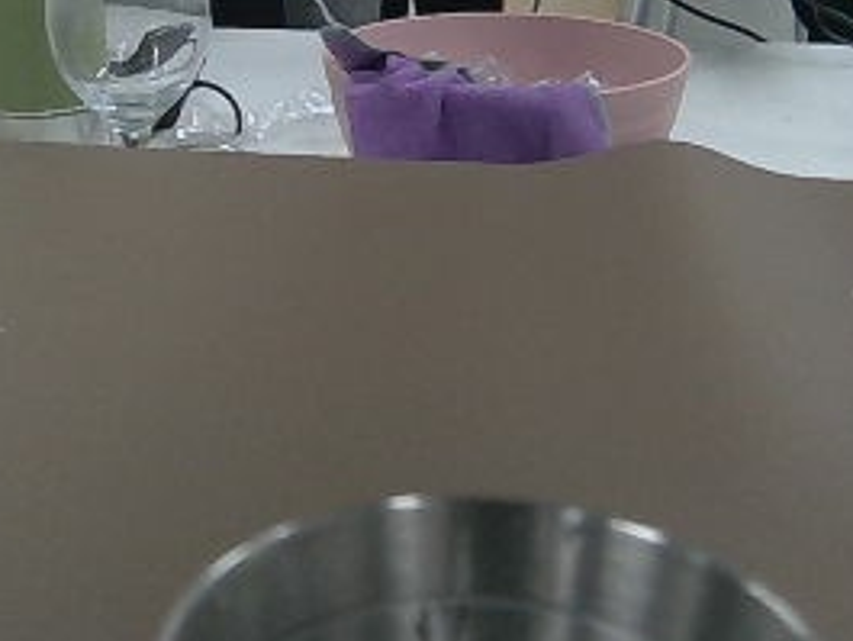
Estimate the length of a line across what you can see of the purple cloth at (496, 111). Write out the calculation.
Real span: about 12.4 cm
Edges: (345, 104), (602, 117)
Span in pixels = sqrt((602 - 345)^2 + (117 - 104)^2) = 257 px
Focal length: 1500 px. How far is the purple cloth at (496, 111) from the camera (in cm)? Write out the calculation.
Depth = focal length * real span / span in pixels = 1500 * 12.4 / 257 = 72.4 cm
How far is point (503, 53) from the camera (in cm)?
89.2
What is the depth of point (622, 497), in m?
0.348
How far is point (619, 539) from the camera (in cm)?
12.1
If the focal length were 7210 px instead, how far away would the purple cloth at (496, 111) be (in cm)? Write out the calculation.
Depth = focal length * real span / span in pixels = 7210 * 12.4 / 257 = 347.9 cm
